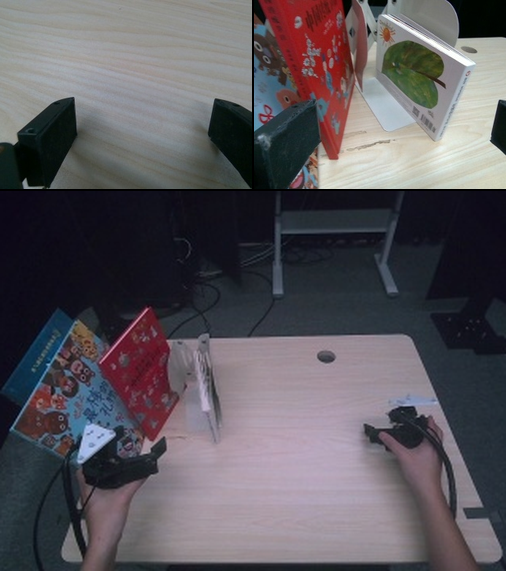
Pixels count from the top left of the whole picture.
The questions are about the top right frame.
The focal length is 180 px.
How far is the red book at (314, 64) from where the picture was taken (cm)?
16.5

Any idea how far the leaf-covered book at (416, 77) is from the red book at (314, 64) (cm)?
14.0

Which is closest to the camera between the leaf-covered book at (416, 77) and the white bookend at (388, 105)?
leaf-covered book

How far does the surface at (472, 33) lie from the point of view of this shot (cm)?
164.6

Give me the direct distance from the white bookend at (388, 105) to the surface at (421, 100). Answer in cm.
7.0

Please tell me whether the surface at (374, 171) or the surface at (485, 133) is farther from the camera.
surface at (485, 133)

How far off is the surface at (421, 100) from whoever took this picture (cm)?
25.6

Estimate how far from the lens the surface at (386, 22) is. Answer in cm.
27.4

